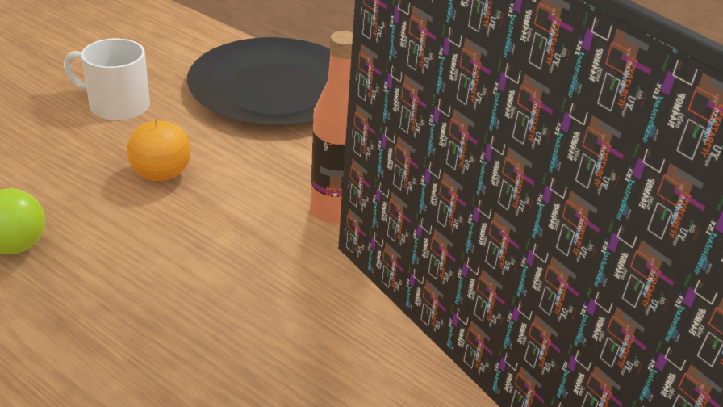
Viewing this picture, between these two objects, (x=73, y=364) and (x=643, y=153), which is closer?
(x=643, y=153)

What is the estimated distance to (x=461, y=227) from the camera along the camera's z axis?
603 mm

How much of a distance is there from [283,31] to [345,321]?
7.177ft

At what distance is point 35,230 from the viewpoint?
0.89m

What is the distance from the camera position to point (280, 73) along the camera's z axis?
4.127 feet

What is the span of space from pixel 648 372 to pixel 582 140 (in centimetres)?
14.6

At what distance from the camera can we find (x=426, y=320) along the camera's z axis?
68.5cm

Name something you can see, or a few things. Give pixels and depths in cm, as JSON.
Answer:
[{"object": "mug", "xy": [114, 82], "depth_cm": 109.9}, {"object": "plate", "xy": [261, 79], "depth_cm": 123.9}, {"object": "ball", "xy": [19, 221], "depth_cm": 87.4}, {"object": "bottle", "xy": [331, 132], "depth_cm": 91.5}]

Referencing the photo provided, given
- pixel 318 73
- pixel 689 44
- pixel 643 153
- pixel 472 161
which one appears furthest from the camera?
pixel 318 73

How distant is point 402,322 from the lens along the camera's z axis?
87.3cm

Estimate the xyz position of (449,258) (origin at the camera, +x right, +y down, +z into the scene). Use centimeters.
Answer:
(6.7, 4.1, 62.8)

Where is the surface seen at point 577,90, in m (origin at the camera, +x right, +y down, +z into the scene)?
(0.123, -0.064, 0.469)

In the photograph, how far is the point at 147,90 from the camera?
3.773ft

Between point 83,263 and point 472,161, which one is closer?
point 472,161

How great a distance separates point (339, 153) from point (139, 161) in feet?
0.82

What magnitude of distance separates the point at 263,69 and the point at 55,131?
32.2 cm

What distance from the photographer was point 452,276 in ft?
2.08

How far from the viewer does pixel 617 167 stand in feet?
1.52
